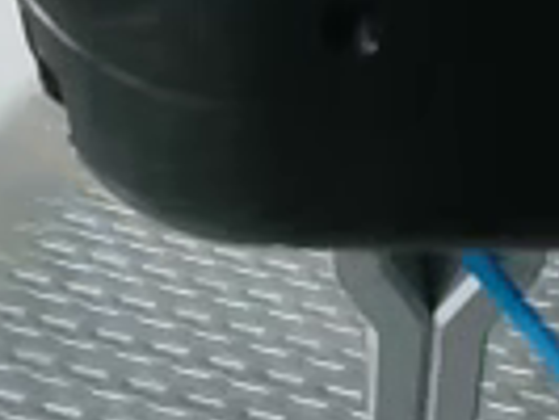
Looking at point (363, 111) and point (519, 354), what sits nearer the lens is point (363, 111).
Of point (380, 119) and point (250, 287), the camera is closer to point (380, 119).
The depth of point (44, 220) exceeds that of point (304, 396) by 82 millimeters.
Looking through the camera, point (216, 287) is about 458 millimeters away.
In the real scene, point (250, 287) and point (304, 396) are separated by 62 millimeters, point to point.
